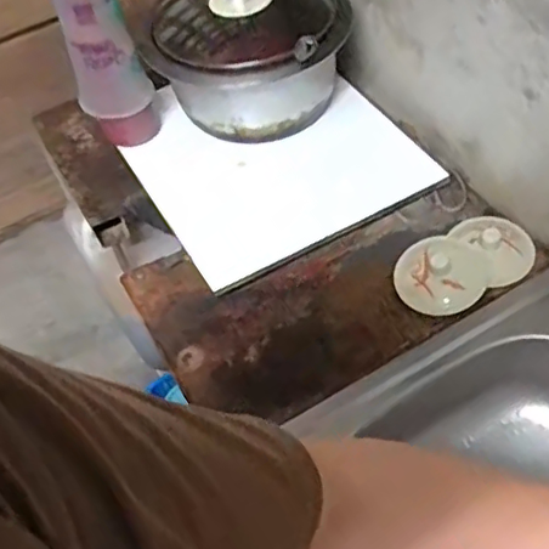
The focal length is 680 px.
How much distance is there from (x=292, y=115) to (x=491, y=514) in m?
0.56

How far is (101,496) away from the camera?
0.716 feet

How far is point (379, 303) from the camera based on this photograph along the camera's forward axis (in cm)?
70.2

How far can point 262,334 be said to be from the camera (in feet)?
2.33

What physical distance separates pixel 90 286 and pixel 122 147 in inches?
18.68

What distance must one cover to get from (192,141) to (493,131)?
35.5 cm

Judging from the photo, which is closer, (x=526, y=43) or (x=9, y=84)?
(x=526, y=43)

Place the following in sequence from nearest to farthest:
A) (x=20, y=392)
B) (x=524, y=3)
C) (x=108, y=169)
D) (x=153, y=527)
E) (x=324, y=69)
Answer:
1. (x=20, y=392)
2. (x=153, y=527)
3. (x=524, y=3)
4. (x=324, y=69)
5. (x=108, y=169)

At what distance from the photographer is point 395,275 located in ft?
2.34

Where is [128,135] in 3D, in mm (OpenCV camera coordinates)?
(-181, -172, 885)

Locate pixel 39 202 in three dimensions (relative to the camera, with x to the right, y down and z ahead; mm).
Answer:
(-384, -116, 1170)

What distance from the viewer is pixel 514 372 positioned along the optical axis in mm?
666

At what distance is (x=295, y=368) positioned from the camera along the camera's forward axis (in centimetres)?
67.4

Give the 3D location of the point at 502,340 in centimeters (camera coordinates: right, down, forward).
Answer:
(22.5, 6.6, 64.9)

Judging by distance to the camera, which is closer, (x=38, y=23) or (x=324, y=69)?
(x=324, y=69)

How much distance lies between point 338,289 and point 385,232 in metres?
0.09

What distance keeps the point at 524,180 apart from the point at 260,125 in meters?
0.31

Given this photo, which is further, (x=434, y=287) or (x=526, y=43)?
(x=434, y=287)

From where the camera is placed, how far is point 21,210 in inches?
45.91

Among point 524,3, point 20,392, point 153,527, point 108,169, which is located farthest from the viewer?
point 108,169

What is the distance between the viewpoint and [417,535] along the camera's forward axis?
34.2cm

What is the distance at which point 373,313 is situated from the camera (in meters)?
0.69

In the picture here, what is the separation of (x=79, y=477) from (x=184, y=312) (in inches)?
20.56
